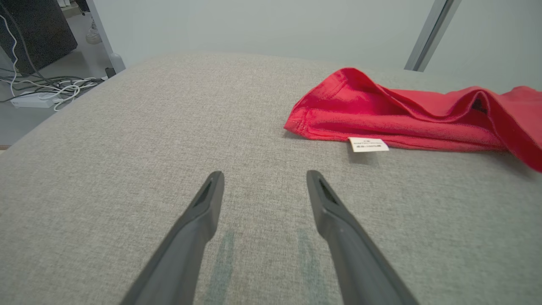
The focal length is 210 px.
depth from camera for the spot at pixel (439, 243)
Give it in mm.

133

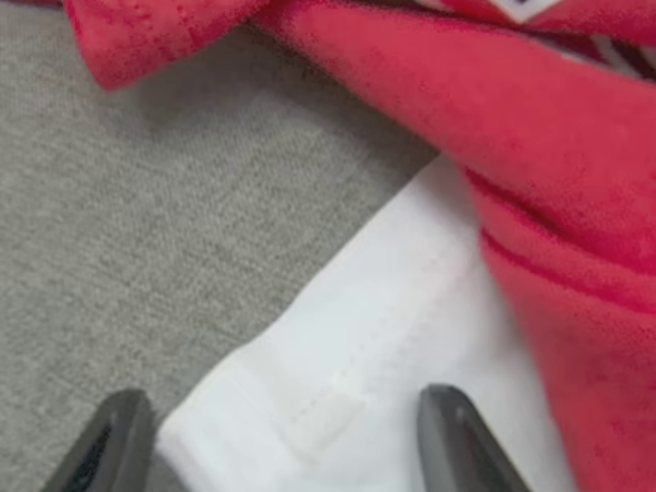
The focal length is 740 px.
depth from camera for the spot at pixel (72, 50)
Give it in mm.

145

